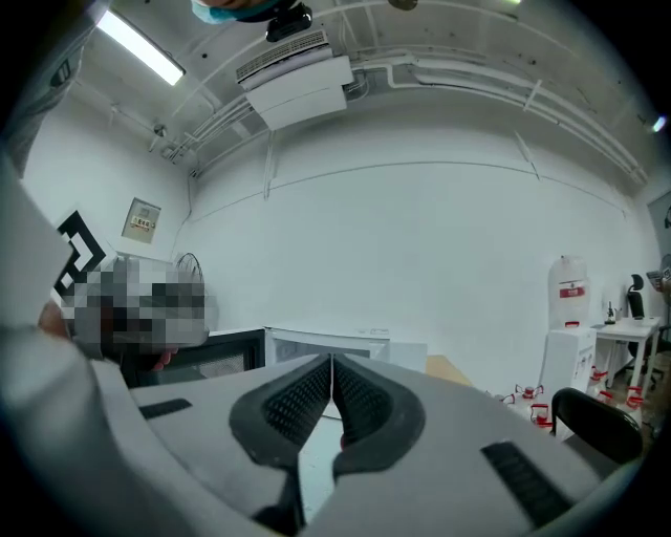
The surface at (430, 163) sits 38.0 inches from the camera.
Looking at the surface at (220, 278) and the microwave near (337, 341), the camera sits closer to the microwave near (337, 341).
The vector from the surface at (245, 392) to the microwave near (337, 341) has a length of 12.6 inches.
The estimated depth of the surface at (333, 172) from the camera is 46.7 inches.
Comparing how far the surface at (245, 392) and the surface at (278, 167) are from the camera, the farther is the surface at (278, 167).
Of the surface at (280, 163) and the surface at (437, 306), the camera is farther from the surface at (280, 163).
